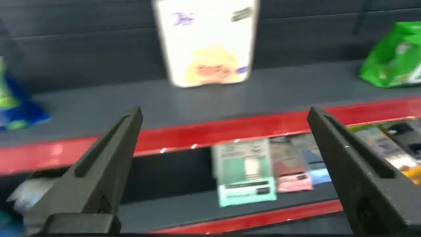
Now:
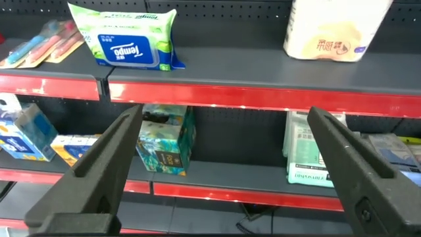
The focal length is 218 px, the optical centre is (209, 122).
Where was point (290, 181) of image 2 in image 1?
[222, 204]
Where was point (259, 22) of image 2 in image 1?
[154, 48]
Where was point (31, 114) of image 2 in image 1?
out of view
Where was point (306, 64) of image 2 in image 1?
[194, 91]
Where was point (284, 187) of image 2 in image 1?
[218, 212]
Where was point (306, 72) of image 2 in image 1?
[189, 102]
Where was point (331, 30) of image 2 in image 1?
[206, 55]
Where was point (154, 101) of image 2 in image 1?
[12, 166]
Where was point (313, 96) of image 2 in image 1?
[193, 130]
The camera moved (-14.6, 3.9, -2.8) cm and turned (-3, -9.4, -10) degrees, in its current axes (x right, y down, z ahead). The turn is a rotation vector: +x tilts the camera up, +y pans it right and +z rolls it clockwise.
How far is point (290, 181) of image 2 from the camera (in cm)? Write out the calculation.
Same point in image 1: (222, 204)
Lens distortion: small
Corrected for the turn = (222, 204) rotated by (3, 9.4, 10) degrees = (244, 197)
Parallax in x = 244 - 290 = -46 px
Pixels from centre = 244 - 209 = 35 px
Depth = (focal length * move right - pixels from centre * move ahead) / parallax = (218 * (-14.6) - 35 * (-2.8)) / (-46) = (-3182.8 - (-98)) / (-46) = -3084.8 / (-46) = 67.1 cm
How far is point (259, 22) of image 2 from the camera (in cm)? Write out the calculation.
Same point in image 1: (154, 48)
Lens distortion: small
Corrected for the turn = (154, 48) rotated by (3, 9.4, 10) degrees = (204, 32)
Parallax in x = 204 - 259 = -55 px
Pixels from centre = 204 - 209 = -5 px
Depth = (focal length * move right - pixels from centre * move ahead) / parallax = (218 * (-14.6) - (-5) * (-2.8)) / (-55) = (-3182.8 - 14) / (-55) = -3196.8 / (-55) = 58.1 cm
